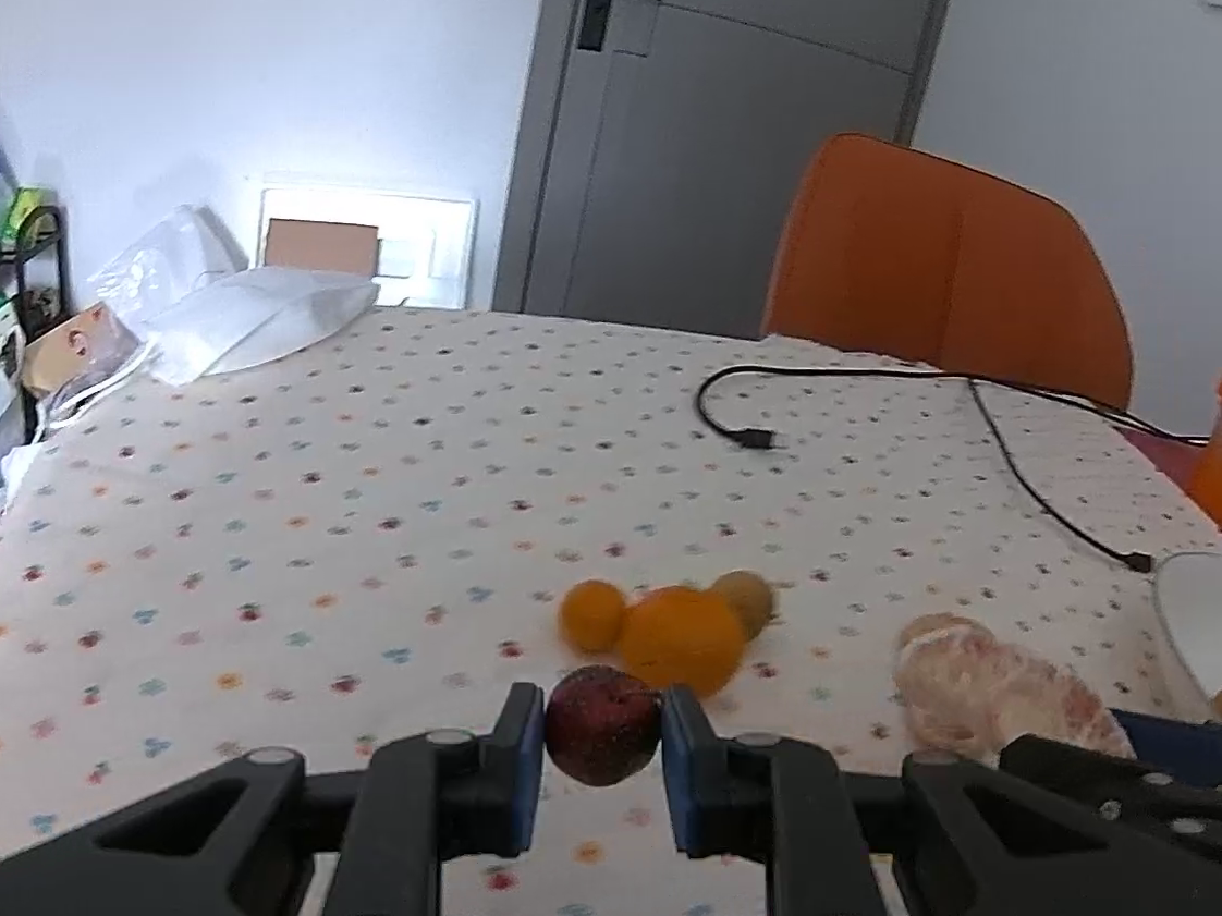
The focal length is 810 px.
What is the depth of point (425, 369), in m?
0.44
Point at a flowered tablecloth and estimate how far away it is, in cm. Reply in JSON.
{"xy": [356, 547], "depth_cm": 29.7}
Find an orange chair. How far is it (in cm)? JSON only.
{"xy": [944, 264], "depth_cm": 80.5}
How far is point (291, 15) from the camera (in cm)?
132.3
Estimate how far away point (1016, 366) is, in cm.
83.1
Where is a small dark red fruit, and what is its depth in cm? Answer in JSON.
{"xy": [603, 721], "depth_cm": 13.2}
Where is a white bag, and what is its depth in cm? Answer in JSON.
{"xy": [258, 318], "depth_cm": 39.0}
